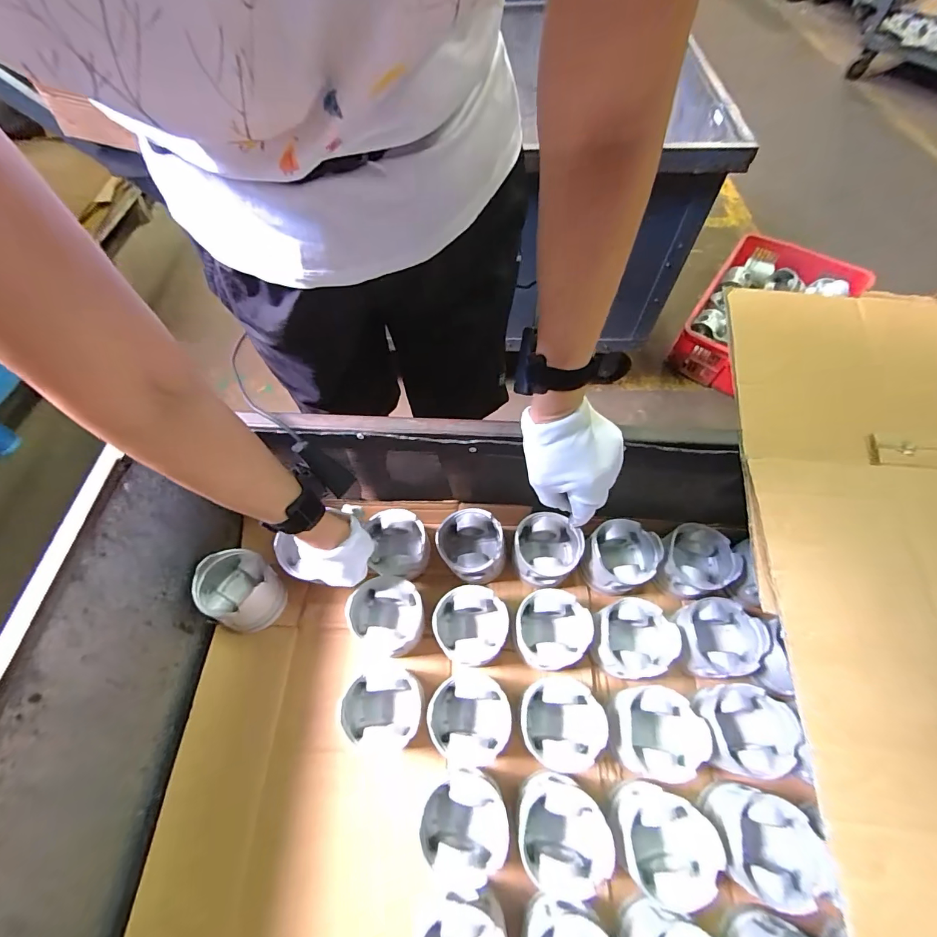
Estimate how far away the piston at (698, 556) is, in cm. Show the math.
Edge pixels: (663, 561), (743, 561)
True size ≈ 11.6 cm
Apparent size = 743 - 663 = 80 px
Focal length ≈ 420 px
Distance from the camera = focal length × true size / apparent size = 420 × 11.6 / 80 = 60.9 cm
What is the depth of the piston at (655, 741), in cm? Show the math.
Edge pixels: (611, 739), (713, 739)
True size ≈ 12.2 cm
Apparent size = 713 - 611 = 102 px
Distance from the camera = focal length × true size / apparent size = 420 × 12.2 / 102 = 50.2 cm
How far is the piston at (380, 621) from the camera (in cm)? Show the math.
Edge pixels: (384, 576), (384, 656)
True size ≈ 10.8 cm
Apparent size = 656 - 576 = 80 px
Distance from the camera = focal length × true size / apparent size = 420 × 10.8 / 80 = 56.7 cm
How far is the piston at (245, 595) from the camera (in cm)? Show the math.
Edge pixels: (190, 593), (287, 593)
True size ≈ 13.4 cm
Apparent size = 287 - 190 = 97 px
Distance from the camera = focal length × true size / apparent size = 420 × 13.4 / 97 = 58.0 cm
